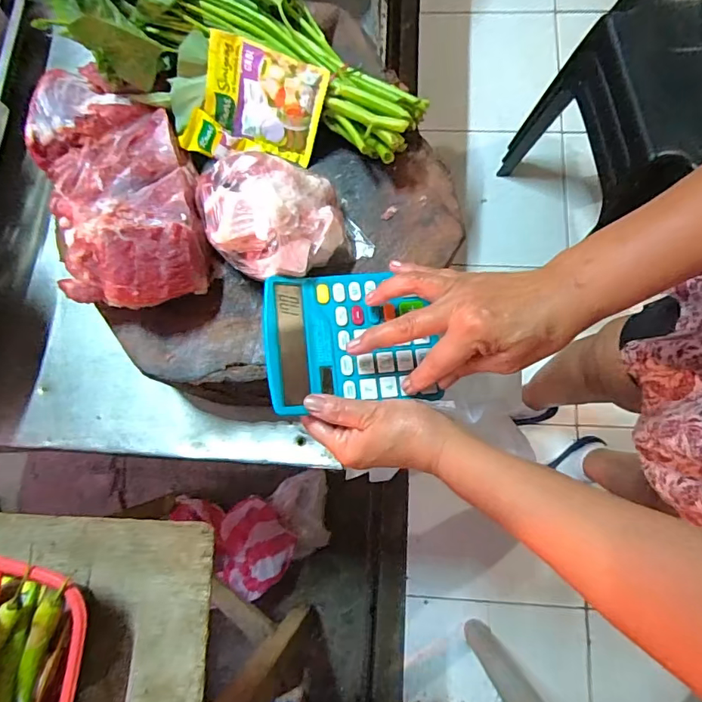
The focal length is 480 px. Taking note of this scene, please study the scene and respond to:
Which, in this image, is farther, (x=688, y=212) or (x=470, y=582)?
(x=470, y=582)

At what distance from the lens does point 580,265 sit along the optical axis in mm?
340

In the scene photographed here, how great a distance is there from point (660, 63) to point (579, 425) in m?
0.742

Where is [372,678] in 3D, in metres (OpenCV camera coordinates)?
(0.048, 0.709, 1.062)

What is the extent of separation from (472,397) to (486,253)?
0.875 m

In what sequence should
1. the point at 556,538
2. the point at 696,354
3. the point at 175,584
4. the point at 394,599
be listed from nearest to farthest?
1. the point at 556,538
2. the point at 175,584
3. the point at 696,354
4. the point at 394,599

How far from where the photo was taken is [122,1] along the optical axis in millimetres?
424

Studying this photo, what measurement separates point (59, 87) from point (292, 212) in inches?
10.32

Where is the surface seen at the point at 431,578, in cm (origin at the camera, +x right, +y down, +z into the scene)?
(18.1, 51.3, 110.0)

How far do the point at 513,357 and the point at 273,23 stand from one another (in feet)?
1.237

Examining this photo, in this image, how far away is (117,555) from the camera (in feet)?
1.179

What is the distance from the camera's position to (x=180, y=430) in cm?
52.8

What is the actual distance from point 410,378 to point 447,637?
2.929 feet

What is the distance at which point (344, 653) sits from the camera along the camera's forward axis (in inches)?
42.96

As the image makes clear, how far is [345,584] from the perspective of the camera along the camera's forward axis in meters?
1.162

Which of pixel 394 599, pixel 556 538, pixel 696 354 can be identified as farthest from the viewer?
pixel 394 599

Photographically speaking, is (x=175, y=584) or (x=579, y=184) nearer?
(x=175, y=584)

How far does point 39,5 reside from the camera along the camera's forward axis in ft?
2.200

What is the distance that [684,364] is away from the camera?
42.8 cm

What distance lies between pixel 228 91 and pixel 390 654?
1146 mm

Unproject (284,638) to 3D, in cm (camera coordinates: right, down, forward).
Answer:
(-12.0, 51.7, 88.5)

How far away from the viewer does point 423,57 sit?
1447mm

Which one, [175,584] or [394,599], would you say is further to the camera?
[394,599]
